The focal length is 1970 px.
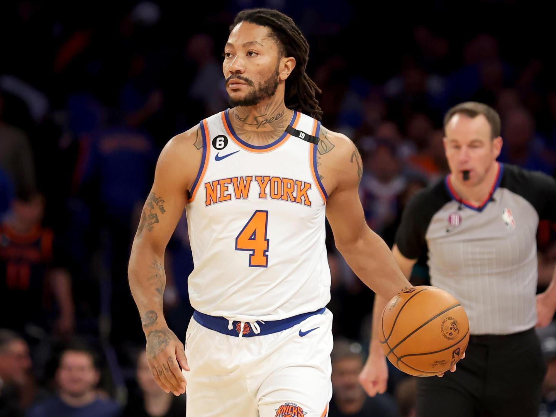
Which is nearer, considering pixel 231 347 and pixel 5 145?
pixel 231 347

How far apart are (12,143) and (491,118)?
396 inches

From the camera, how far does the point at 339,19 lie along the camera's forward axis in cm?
2728

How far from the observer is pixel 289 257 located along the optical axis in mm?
8664

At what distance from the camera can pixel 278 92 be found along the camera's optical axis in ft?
29.9

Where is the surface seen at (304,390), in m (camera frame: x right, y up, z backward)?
(0.11, -0.77, -8.34)

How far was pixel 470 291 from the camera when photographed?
11.0 metres

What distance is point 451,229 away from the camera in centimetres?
1120

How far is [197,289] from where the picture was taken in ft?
29.1

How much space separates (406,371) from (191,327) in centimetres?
114

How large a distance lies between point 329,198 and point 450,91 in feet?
53.4

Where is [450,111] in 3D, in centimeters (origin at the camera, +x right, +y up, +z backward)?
(102, 58, -1167)

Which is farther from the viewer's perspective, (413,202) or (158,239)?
(413,202)

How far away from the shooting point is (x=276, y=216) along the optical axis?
28.3ft

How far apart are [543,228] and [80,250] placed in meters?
4.48

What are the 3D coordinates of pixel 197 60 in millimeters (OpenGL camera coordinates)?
(-976, 1808, -24043)

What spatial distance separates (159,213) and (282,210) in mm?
555

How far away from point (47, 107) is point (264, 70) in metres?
14.4

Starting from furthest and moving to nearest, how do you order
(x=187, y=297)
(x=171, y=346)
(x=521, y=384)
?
(x=187, y=297), (x=521, y=384), (x=171, y=346)

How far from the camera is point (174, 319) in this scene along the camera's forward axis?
18.4 metres

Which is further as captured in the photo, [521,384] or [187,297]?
[187,297]

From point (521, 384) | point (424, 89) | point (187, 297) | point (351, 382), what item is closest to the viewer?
point (521, 384)

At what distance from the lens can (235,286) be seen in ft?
28.3
